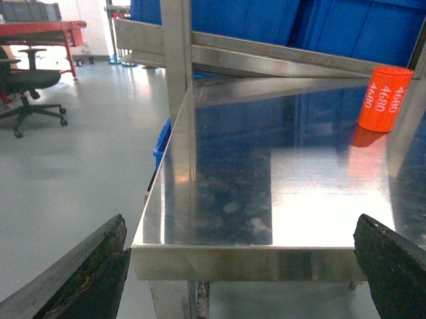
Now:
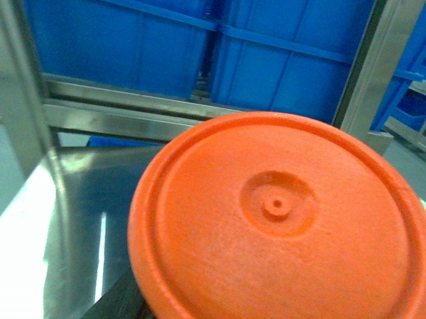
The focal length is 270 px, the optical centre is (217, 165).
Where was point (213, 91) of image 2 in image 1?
[304, 42]
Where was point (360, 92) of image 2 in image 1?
out of view
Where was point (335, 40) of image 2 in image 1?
out of view
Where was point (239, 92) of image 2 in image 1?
[327, 40]
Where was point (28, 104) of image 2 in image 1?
[184, 43]
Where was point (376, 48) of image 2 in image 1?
out of view
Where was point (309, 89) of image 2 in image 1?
[386, 36]
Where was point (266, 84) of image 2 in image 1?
[349, 33]
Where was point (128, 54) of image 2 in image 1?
[242, 15]
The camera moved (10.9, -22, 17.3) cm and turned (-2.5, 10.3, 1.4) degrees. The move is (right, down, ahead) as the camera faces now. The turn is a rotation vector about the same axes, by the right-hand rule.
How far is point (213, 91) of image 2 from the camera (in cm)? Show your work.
In image 1: (304, 42)
Lens distortion: small
Without the rotation = (304, 42) rotated by (2.5, -10.3, -1.4) degrees = (251, 31)
Parallax in y = 31 - 91 = -60 px
Pixels from centre = 31 - 165 = -134 px
Depth = (focal length × move down - pixels from centre × move ahead) / parallax = (270 × (-22) - (-134) × 17.3) / (-60) = (-5940 - (-2318.2)) / (-60) = -3621.8 / (-60) = 60.4 cm
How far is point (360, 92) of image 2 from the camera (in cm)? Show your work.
In image 1: out of view, so can't triangulate
Estimated depth ≈ 52.8 cm
